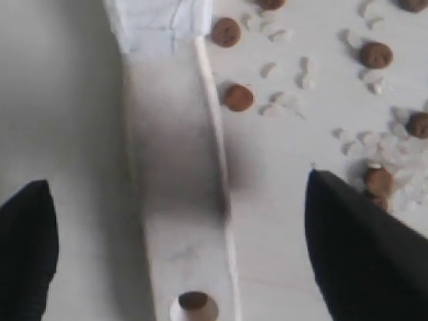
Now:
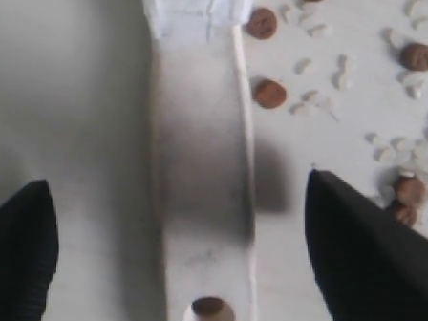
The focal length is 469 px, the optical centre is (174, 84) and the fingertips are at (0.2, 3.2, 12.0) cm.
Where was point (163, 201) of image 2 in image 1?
[142, 202]
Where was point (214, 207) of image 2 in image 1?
[191, 206]
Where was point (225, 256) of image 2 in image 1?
[205, 252]
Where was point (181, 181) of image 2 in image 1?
[159, 183]
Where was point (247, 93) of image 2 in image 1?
[215, 98]
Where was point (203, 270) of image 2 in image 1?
[186, 266]
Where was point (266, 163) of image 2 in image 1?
[238, 163]
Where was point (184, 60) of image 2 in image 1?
[153, 71]
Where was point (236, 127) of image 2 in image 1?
[206, 131]
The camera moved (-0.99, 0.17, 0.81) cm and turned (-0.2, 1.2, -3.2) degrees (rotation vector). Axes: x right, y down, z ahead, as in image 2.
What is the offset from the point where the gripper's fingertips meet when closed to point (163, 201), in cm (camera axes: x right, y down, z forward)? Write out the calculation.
Match in image 1: (142, 202)
Lens distortion: small
Corrected for the turn = (142, 202) rotated by (0.2, -1.2, 3.2) degrees = (126, 198)
Disparity in x = 126 - 163 = -37 px
Pixels from centre = 126 - 174 = -48 px
Depth = (focal length * move right - pixels from centre * move ahead) / disparity = (469 * (-0.99) - (-48) * 0.81) / (-37) = (-464.31 - (-38.88)) / (-37) = -425.43 / (-37) = 11.5 cm
Right of the camera = (x - centre x) * depth / focal length = (163 - 174) * 11.5 / 469 = -0.3 cm
Down from the camera = (y - centre y) * depth / focal length = (201 - 84) * 11.5 / 469 = 2.9 cm
Offset = (right, down, depth) - fingertips = (-0.3, 2.9, 11.5) - (0.2, 3.2, 12.0) = (-0.5, -0.3, -0.5) cm
Between the fingers? yes
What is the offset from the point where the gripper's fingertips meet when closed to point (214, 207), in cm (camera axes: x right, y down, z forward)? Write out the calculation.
Match in image 1: (191, 206)
Lens distortion: small
Corrected for the turn = (191, 206) rotated by (0.2, -1.2, 3.2) degrees = (174, 205)
Disparity in x = 174 - 214 = -40 px
Pixels from centre = 174 - 174 = 0 px
Depth = (focal length * move right - pixels from centre * move ahead) / disparity = (469 * (-0.99) - 0 * 0.81) / (-40) = (-464.31 - 0) / (-40) = -464.31 / (-40) = 11.6 cm
Right of the camera = (x - centre x) * depth / focal length = (214 - 174) * 11.6 / 469 = 1.0 cm
Down from the camera = (y - centre y) * depth / focal length = (207 - 84) * 11.6 / 469 = 3.0 cm
Offset = (right, down, depth) - fingertips = (1.0, 3.0, 11.6) - (0.2, 3.2, 12.0) = (0.8, -0.2, -0.4) cm
Between the fingers? yes
